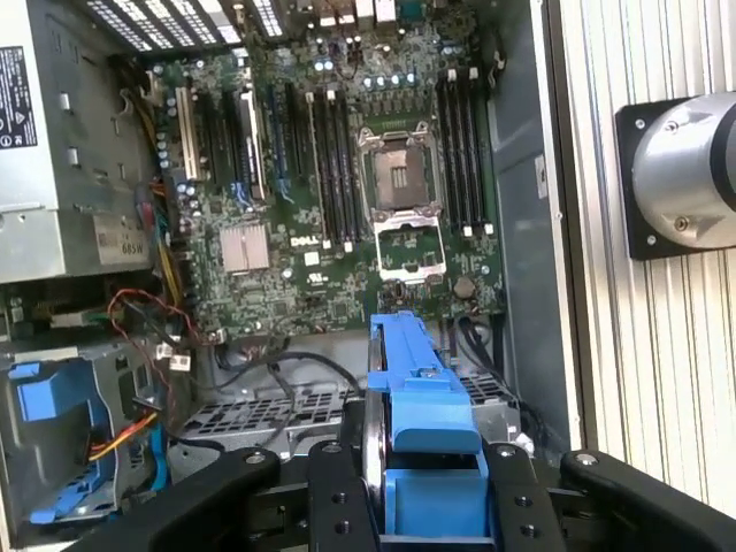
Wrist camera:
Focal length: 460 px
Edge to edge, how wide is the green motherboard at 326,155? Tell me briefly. It measures about 0.316 m.
